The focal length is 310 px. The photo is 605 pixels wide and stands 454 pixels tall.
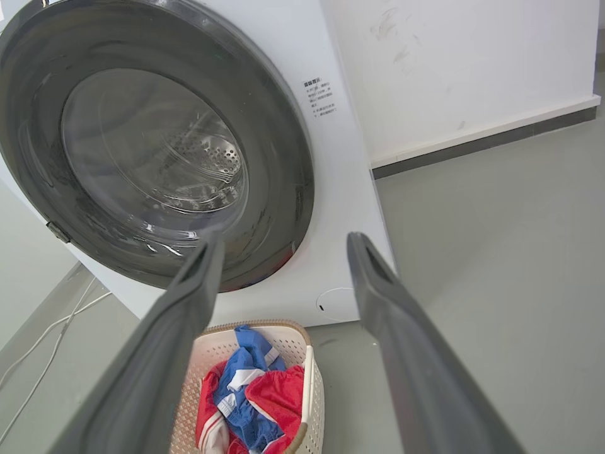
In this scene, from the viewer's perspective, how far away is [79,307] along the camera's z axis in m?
1.203

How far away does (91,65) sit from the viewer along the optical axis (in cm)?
36.8

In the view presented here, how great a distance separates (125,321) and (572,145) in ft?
4.867

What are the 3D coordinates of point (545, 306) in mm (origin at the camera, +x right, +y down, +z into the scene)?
(456, 149, 610)

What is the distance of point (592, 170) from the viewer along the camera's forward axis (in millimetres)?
821

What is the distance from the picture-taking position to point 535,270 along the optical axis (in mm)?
673

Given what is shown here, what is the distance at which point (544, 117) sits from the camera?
97.4cm

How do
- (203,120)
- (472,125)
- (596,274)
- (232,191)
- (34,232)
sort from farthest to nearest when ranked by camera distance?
(34,232) → (472,125) → (596,274) → (232,191) → (203,120)

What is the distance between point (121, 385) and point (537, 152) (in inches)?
46.09

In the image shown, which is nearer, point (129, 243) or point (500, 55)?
point (129, 243)

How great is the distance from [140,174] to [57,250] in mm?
1085

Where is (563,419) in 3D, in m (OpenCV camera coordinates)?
(0.386, 0.285, 0.472)

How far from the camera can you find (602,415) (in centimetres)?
45.9

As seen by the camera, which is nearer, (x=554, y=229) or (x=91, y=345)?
(x=554, y=229)

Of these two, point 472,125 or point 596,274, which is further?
point 472,125

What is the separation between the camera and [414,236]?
34.09 inches

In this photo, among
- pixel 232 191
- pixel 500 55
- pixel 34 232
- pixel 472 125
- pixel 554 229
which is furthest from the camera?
pixel 34 232

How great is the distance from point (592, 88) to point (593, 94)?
0.024 meters

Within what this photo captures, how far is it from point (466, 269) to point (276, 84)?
61.1 cm

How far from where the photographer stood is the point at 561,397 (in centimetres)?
49.3

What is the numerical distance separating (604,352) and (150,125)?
0.810 metres

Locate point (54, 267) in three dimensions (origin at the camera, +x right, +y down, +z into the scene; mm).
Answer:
(-1068, 173, 1251)

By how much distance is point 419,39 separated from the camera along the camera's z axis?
0.863 m
